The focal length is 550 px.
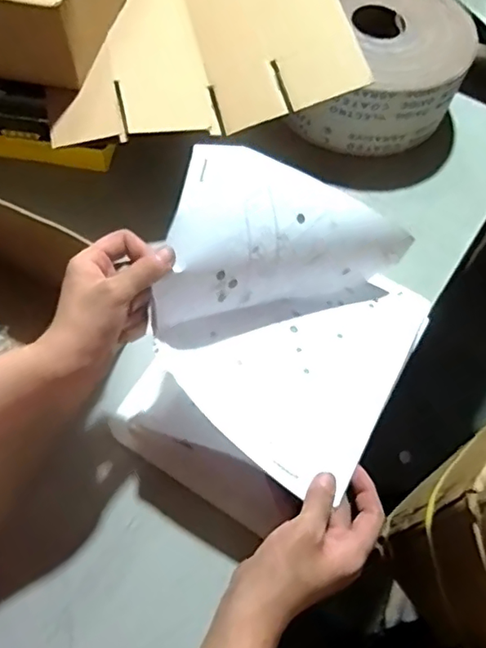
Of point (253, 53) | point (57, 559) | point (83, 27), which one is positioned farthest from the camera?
point (253, 53)

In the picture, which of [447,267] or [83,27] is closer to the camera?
[83,27]

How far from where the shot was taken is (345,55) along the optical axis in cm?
60.3

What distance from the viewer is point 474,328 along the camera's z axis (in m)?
2.060

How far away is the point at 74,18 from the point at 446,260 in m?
0.504

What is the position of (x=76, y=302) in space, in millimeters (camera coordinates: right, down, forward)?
(-129, -17, 421)

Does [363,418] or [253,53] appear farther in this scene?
[253,53]

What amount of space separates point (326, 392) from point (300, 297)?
110 mm

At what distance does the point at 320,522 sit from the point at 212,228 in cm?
25.6

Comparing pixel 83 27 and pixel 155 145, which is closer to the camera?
pixel 83 27

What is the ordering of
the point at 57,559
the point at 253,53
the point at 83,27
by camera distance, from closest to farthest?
1. the point at 57,559
2. the point at 83,27
3. the point at 253,53

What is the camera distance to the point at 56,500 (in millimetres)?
514

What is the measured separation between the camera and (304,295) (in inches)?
23.13

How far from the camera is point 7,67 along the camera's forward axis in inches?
23.44

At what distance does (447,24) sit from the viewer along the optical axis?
0.710m

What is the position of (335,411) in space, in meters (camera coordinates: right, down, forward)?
(0.085, 0.081, 0.521)

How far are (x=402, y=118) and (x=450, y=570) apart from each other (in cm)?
53.3

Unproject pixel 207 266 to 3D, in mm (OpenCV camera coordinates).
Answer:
(-32, -51, 484)

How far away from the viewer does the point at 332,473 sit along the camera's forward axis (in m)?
0.479

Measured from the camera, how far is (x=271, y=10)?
0.665m

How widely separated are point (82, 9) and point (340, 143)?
361mm

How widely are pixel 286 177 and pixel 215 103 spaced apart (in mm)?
179

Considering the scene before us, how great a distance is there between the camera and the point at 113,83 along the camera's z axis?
0.609m
